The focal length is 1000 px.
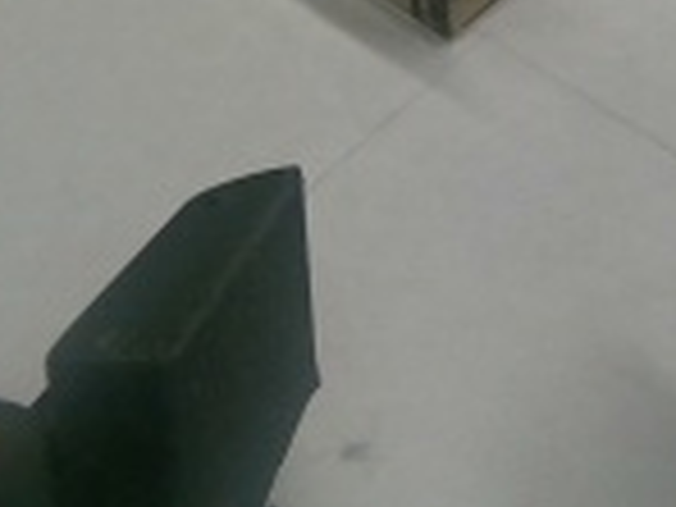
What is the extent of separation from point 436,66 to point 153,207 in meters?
0.051

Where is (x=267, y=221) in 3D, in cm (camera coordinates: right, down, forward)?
(-0.6, -0.3, 8.7)

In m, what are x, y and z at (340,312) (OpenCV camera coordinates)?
(0.001, 0.008, 0.147)

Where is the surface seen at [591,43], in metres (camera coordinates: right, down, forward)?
(0.044, -0.036, 0.166)

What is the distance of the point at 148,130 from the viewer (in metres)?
0.168

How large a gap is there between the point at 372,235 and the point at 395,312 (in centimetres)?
1.4

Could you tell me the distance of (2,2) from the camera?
0.612 ft

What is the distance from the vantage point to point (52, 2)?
185mm

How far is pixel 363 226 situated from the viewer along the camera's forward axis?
15.3 cm

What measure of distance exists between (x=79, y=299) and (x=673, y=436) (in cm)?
8.7

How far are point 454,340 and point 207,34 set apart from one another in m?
0.072

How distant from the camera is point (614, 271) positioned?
0.472 feet

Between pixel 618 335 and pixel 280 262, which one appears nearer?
pixel 280 262

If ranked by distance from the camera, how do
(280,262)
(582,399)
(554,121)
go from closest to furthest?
(280,262) → (582,399) → (554,121)

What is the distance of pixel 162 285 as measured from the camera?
0.259 feet

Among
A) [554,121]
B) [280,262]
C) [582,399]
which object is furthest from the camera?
[554,121]

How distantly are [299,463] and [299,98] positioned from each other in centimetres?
6.1

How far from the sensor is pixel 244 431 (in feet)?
0.270

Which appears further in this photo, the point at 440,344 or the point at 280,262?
the point at 440,344

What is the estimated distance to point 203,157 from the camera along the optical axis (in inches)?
6.45

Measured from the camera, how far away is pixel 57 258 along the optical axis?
15.8 centimetres

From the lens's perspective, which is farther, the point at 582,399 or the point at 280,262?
the point at 582,399
